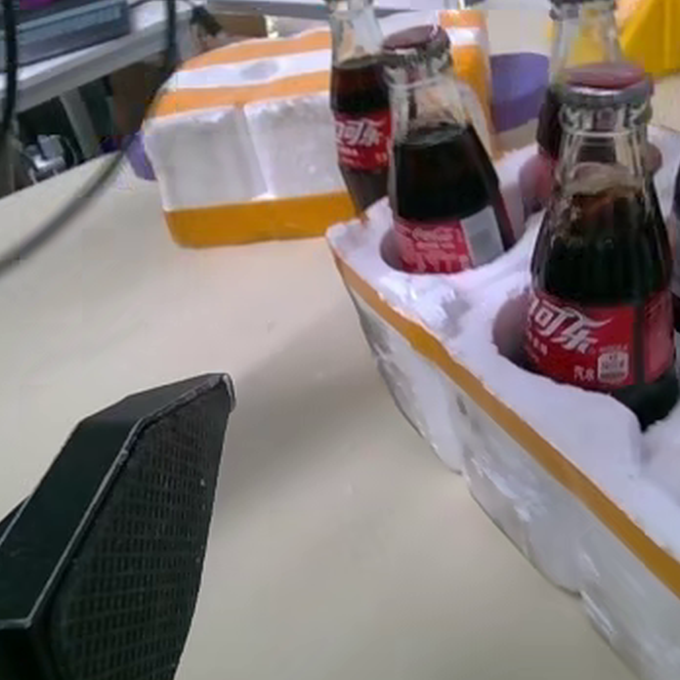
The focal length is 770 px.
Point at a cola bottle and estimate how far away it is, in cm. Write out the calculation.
Pixel: (600, 303)
Endpoints: (534, 252), (667, 242)
Apparent size = √((667 − 534)² + (252 − 242)²) = 133 px
Actual size ≈ 4.2 cm
Depth = focal length × actual size / apparent size = 770 × 4.2 / 133 = 24.3 cm
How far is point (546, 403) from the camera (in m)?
0.246
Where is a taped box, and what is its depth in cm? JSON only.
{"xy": [671, 528], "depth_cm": 20.0}
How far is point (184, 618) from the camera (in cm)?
8.2
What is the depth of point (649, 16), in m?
0.636
